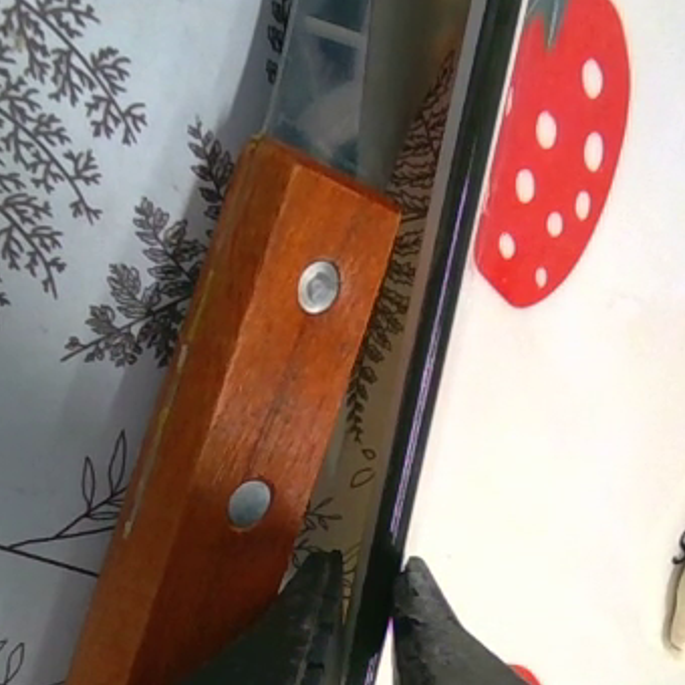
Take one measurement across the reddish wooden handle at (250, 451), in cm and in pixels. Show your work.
Real size ≈ 2.4 cm
Edges: (153, 419), (317, 474)
Size in pixels = √((317 - 153)² + (474 - 419)²) = 173 px
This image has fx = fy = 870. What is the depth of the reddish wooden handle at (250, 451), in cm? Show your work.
Depth = focal length × real size / size in pixels = 870 × 2.4 / 173 = 12.1 cm
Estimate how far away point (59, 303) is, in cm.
10.6
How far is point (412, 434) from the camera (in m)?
0.131
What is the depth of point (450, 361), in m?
0.153
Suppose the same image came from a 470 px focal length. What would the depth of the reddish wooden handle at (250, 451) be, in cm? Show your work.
Depth = focal length × real size / size in pixels = 470 × 2.4 / 173 = 6.5 cm
